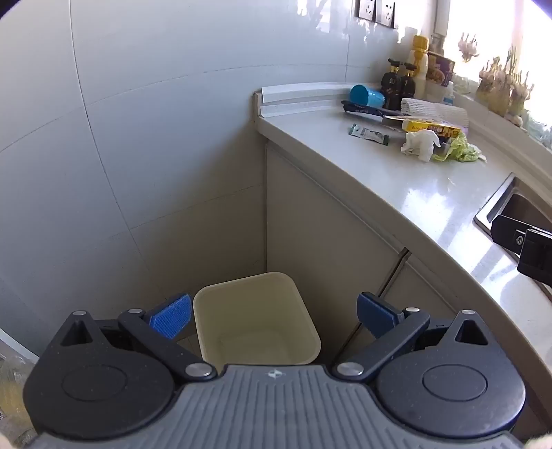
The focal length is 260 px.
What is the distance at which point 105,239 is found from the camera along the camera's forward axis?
17.40 inches

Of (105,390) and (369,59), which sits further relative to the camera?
(369,59)

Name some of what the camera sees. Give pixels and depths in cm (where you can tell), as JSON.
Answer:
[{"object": "tissue", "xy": [421, 143], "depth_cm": 32.1}, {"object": "cream trash bin", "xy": [255, 321]}]

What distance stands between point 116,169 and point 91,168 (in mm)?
48

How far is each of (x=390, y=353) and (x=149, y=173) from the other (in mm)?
471

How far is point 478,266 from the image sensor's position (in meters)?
0.20

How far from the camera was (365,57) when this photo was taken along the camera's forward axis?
19.28 inches

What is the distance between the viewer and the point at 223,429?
0.04 meters

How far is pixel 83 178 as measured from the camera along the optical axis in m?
0.34

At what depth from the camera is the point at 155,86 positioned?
32.5cm

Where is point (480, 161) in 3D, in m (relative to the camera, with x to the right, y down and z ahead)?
(0.399, -0.145, 0.346)

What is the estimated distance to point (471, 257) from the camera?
0.666 feet

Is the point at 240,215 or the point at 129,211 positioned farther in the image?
the point at 240,215

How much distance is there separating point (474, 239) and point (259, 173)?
45.9 cm

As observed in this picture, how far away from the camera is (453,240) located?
219 mm

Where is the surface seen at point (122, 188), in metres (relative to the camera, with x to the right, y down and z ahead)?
(-0.281, -0.091, 0.404)

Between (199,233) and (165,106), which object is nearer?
(165,106)

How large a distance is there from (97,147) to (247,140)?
11.68 inches
